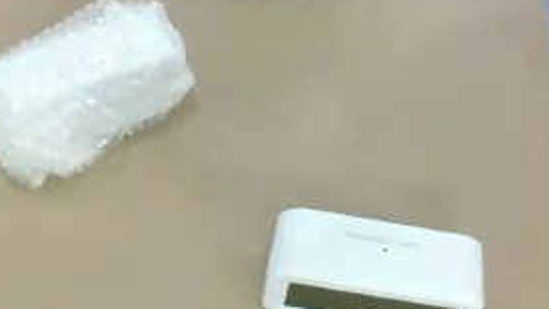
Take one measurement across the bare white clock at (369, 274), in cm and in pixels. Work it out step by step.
Actual size: about 13.4 cm
Edge pixels: (270, 259), (485, 293)
Size in the image = sqrt((485 - 270)^2 + (293 - 259)^2) = 218 px
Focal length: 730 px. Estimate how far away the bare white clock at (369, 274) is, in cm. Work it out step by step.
Depth = focal length * actual size / size in the image = 730 * 13.4 / 218 = 44.9 cm
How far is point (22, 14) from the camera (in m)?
0.607
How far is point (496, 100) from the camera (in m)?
0.592
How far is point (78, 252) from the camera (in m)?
0.499
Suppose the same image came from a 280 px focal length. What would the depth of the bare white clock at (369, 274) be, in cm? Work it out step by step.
Depth = focal length * actual size / size in the image = 280 * 13.4 / 218 = 17.2 cm
